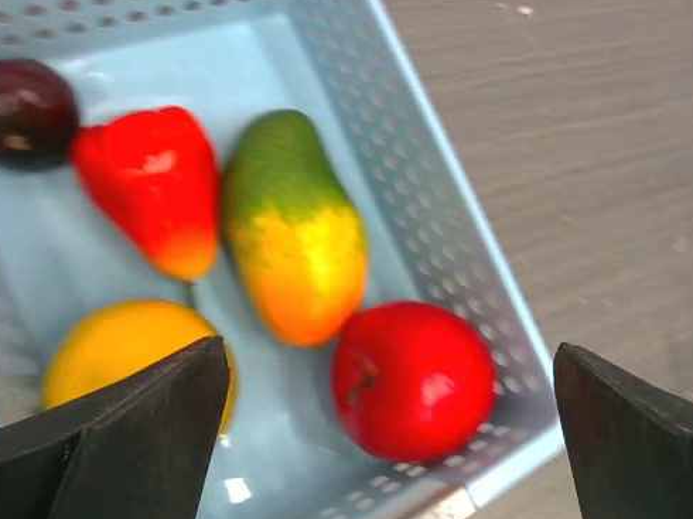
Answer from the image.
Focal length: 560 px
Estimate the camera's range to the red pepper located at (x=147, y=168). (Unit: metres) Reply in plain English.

The range from the camera to the red pepper located at (x=147, y=168) is 0.231 metres.

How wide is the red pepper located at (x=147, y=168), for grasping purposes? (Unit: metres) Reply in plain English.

The width across the red pepper located at (x=147, y=168) works out to 0.051 metres.

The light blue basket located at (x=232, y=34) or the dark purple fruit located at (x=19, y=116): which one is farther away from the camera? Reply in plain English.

Seen from the camera, of the light blue basket located at (x=232, y=34) and the dark purple fruit located at (x=19, y=116) the further one is the light blue basket.

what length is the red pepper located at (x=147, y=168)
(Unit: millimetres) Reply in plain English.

Tip to tip, the red pepper located at (x=147, y=168) measures about 74 millimetres.

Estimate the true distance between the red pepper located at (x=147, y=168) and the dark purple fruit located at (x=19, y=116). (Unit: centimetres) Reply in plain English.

The actual distance between the red pepper located at (x=147, y=168) and the dark purple fruit located at (x=19, y=116) is close to 6.5 centimetres.

